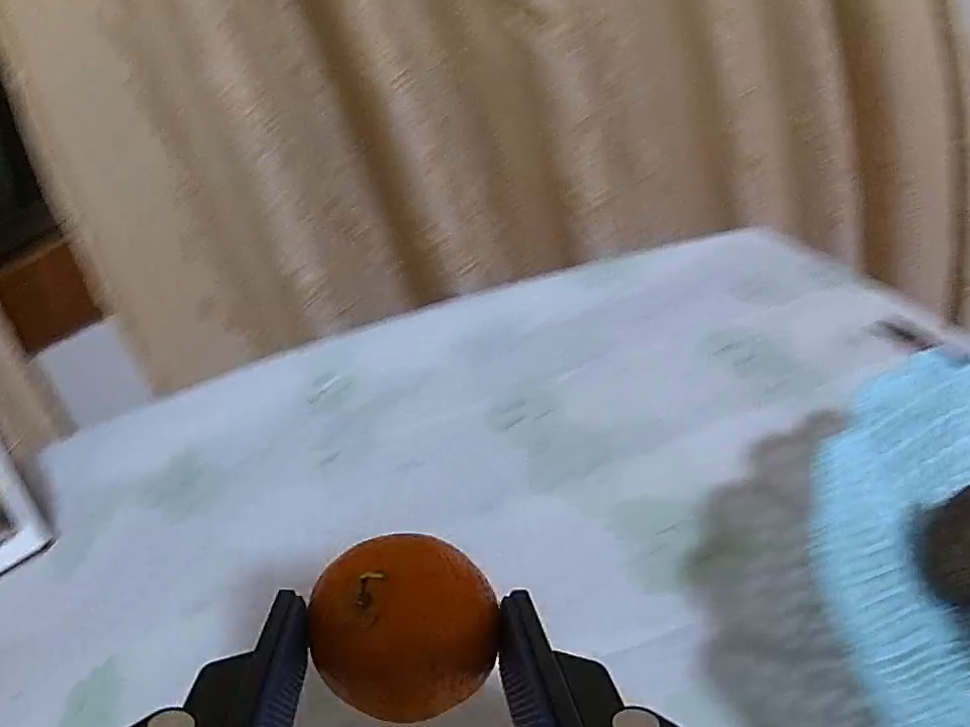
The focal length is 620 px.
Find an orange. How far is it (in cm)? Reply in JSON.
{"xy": [401, 614], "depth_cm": 10.7}
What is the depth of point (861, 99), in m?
0.53
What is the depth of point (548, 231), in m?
0.63
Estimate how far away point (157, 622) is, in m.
0.29
